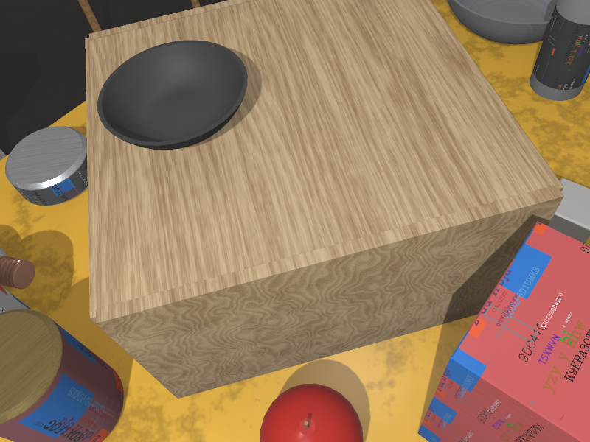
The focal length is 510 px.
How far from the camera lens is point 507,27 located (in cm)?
52.9

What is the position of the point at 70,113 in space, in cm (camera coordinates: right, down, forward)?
(-26.4, -12.6, 60.1)

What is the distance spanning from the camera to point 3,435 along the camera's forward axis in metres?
0.32

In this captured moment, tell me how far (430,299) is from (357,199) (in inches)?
4.26

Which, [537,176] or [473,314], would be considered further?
[473,314]

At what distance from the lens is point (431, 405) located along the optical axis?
302mm

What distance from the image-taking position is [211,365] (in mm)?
362

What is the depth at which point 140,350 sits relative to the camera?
316mm

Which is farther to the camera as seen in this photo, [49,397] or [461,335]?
[461,335]

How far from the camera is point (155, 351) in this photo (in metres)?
0.32

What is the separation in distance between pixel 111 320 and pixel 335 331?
0.526 ft

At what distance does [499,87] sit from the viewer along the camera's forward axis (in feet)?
1.81

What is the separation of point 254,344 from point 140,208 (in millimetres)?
120

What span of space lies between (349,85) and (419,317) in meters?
0.18

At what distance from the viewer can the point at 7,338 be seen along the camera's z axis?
32.2 cm

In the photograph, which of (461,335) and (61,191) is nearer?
(461,335)

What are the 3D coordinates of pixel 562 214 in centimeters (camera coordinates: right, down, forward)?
(20.3, -0.5, 38.9)

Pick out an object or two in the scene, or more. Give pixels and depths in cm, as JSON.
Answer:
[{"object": "bowl", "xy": [173, 94], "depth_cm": 36.8}, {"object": "can", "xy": [49, 166], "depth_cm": 50.8}]
